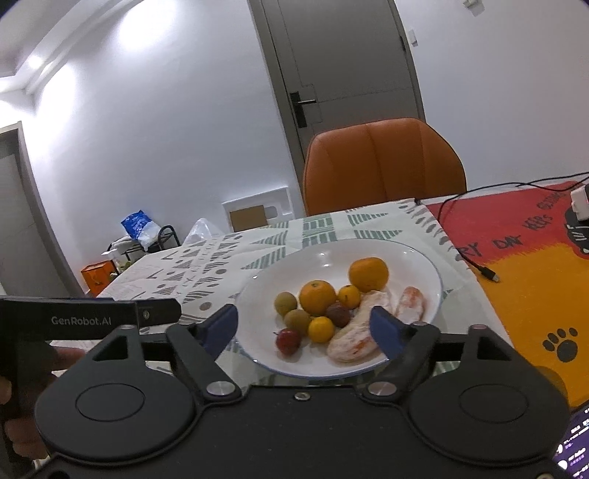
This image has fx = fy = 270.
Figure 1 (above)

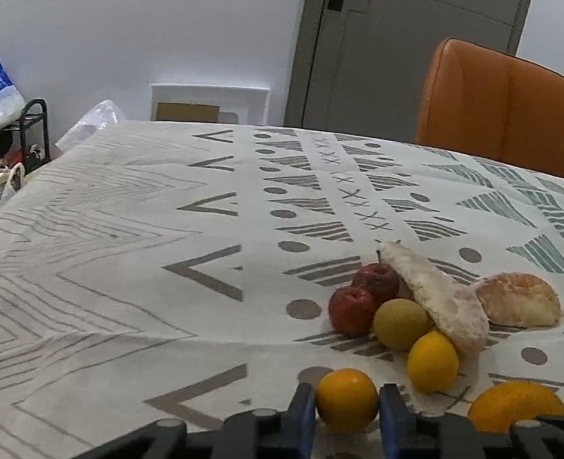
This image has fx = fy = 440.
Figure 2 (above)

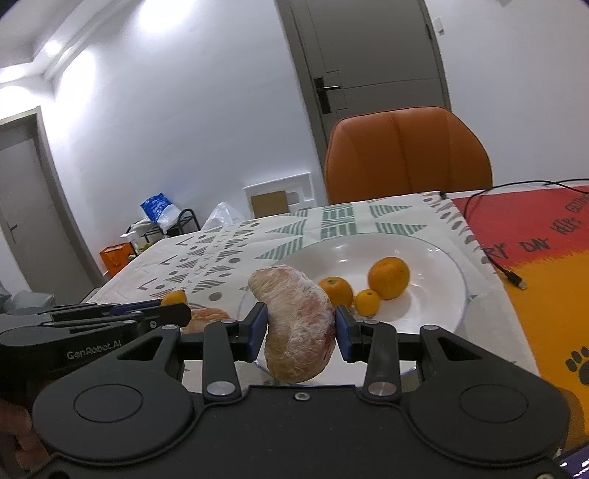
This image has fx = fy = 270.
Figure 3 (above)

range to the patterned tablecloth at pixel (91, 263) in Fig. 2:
0.23 metres
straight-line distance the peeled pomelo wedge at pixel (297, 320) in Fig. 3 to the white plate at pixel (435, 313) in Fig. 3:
0.14 metres
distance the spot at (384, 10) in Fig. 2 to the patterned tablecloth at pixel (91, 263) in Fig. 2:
1.60 metres
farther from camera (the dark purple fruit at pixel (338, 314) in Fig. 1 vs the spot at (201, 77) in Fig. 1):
the spot at (201, 77) in Fig. 1
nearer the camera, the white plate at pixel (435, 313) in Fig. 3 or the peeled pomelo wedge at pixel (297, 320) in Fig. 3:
the peeled pomelo wedge
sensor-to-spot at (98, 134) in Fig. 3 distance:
1.77 metres
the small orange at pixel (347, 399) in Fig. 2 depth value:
0.14 metres
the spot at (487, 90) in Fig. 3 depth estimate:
0.88 metres
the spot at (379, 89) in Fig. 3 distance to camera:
1.40 metres
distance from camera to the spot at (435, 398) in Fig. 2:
0.18 metres
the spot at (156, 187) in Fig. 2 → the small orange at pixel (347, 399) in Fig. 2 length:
0.25 metres
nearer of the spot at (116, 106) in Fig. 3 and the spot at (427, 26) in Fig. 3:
the spot at (427, 26) in Fig. 3
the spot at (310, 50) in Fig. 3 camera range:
1.35 metres
